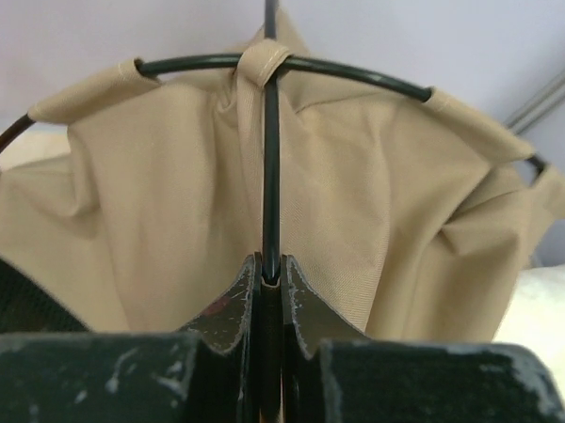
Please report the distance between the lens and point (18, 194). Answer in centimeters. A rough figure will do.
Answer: The depth is 22 cm.
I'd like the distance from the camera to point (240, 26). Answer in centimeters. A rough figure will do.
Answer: I'd estimate 42 cm.
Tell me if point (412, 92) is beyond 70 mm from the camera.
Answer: yes
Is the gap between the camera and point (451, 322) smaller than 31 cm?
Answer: yes
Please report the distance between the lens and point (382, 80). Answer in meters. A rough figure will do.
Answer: It's roughly 0.16 m from the lens.
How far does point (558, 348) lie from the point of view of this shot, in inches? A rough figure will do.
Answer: I'd estimate 16 in.
